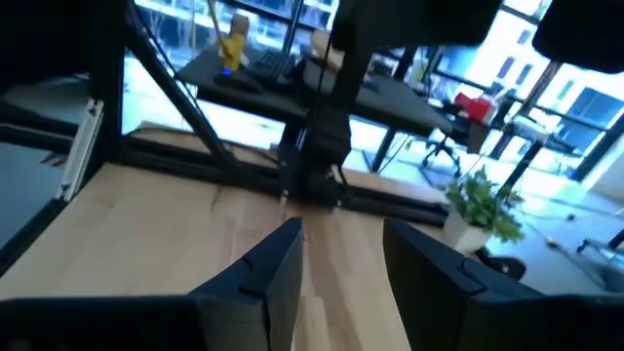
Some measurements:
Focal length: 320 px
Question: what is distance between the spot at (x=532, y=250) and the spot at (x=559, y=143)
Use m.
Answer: That's roughly 0.992 meters.

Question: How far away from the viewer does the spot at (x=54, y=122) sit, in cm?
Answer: Depth: 54.3 centimeters.

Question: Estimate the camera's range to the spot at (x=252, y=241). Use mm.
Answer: The spot at (x=252, y=241) sits about 491 millimeters away.

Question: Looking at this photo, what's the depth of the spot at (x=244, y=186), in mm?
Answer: Close to 600 millimeters.

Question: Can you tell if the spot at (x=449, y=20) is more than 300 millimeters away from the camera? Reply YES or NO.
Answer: NO

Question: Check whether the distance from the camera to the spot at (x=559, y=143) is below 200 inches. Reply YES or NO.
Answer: YES

